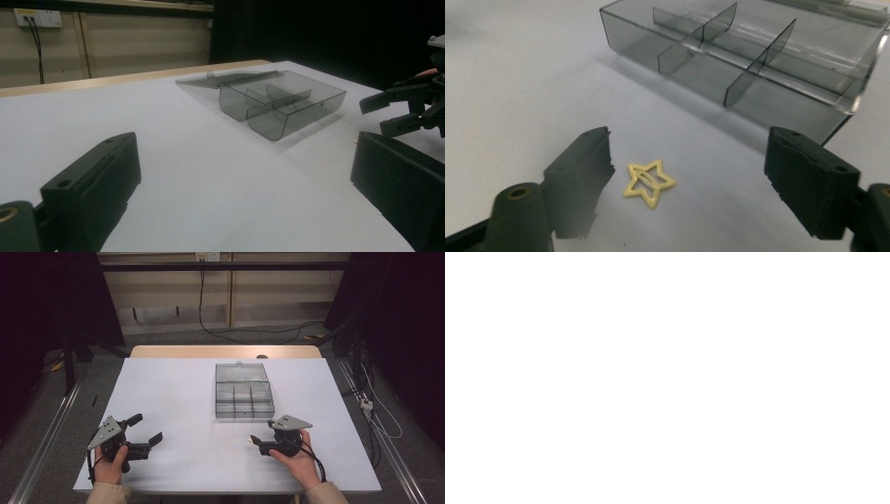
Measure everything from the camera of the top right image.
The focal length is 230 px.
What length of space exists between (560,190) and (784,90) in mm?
111

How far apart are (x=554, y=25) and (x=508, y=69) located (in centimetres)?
8.3

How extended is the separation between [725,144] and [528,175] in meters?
0.124

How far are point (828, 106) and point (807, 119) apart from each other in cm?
1.4

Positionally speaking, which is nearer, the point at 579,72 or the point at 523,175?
the point at 523,175

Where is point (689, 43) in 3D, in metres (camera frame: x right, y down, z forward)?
(0.020, -0.071, 0.197)

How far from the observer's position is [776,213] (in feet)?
0.391

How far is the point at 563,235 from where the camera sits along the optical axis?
0.067 meters

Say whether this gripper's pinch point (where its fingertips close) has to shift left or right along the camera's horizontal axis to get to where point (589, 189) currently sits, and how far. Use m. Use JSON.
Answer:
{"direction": "left", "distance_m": 0.034}

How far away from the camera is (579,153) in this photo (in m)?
0.072

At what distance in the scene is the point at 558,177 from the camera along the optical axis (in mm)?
63

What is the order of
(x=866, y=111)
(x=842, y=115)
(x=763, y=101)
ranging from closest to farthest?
(x=842, y=115), (x=763, y=101), (x=866, y=111)

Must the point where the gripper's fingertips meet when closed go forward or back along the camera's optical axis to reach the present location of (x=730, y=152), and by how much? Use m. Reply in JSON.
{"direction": "forward", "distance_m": 0.032}

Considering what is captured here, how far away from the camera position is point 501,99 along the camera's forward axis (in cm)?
18.2

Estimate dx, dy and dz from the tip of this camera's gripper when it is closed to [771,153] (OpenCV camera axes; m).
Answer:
(0.032, 0.004, -0.024)

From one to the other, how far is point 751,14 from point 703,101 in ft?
0.389

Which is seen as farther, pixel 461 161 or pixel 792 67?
pixel 792 67

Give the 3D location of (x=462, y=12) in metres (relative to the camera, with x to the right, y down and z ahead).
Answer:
(-0.259, -0.144, 0.287)

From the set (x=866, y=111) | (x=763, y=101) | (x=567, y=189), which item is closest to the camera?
(x=567, y=189)

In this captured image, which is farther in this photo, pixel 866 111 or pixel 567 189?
pixel 866 111

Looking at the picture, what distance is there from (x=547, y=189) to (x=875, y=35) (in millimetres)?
236

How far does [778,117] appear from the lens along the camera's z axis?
133 millimetres

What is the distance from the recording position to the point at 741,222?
0.384 feet

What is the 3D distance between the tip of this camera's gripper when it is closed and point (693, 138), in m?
0.041

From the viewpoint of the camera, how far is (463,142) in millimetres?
156

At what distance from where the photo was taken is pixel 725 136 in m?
0.152

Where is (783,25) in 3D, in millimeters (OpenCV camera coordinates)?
(108, -93, 211)
